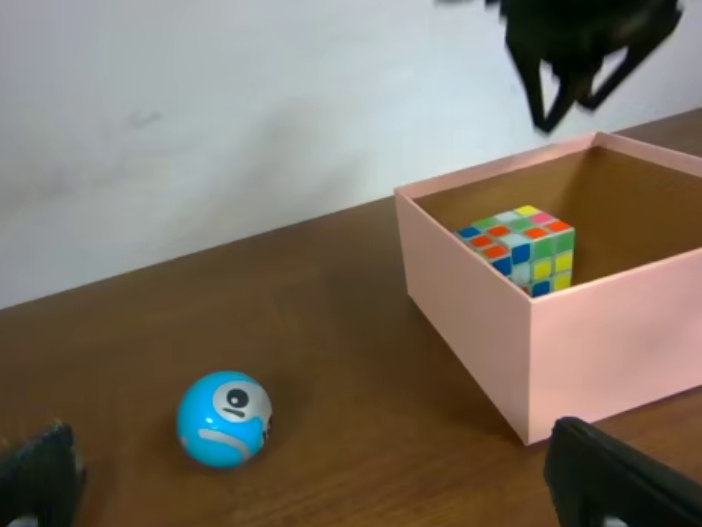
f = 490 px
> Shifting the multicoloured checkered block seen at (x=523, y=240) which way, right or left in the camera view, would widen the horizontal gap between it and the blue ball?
Right.
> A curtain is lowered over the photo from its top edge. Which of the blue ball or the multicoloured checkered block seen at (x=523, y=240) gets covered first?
The multicoloured checkered block.
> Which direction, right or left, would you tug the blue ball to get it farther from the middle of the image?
Left.
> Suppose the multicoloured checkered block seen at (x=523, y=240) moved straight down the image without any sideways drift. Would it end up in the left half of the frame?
No.
